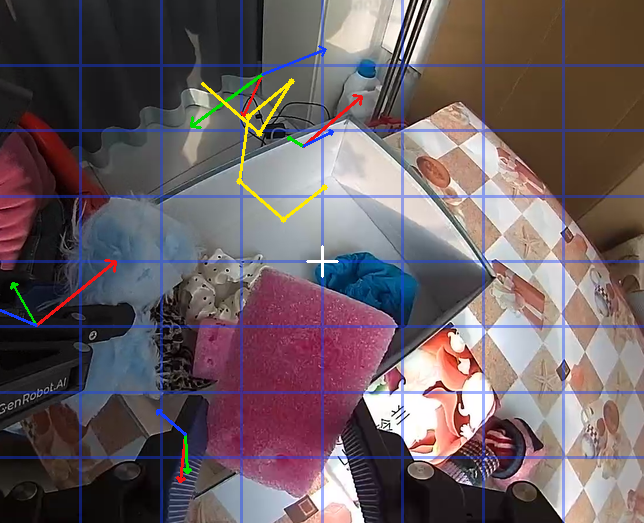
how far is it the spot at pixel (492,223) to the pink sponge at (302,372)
41.3cm
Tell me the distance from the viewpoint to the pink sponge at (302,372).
10.0cm
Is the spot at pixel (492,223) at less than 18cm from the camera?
No
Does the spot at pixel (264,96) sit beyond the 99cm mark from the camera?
Yes
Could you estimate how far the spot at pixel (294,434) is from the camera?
9.7cm
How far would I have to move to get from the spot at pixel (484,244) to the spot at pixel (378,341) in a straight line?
36.8cm
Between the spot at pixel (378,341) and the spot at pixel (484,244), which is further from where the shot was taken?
The spot at pixel (484,244)
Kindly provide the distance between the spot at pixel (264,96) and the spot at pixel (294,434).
135.2cm
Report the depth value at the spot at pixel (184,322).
27.4cm
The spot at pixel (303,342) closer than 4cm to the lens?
No
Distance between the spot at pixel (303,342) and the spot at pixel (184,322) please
20.5cm
